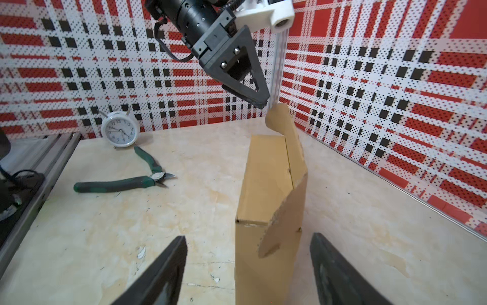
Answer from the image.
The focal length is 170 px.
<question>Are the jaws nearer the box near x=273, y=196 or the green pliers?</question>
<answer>the box</answer>
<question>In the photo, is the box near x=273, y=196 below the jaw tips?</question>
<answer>no</answer>
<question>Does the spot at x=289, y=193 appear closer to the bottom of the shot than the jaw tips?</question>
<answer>no</answer>
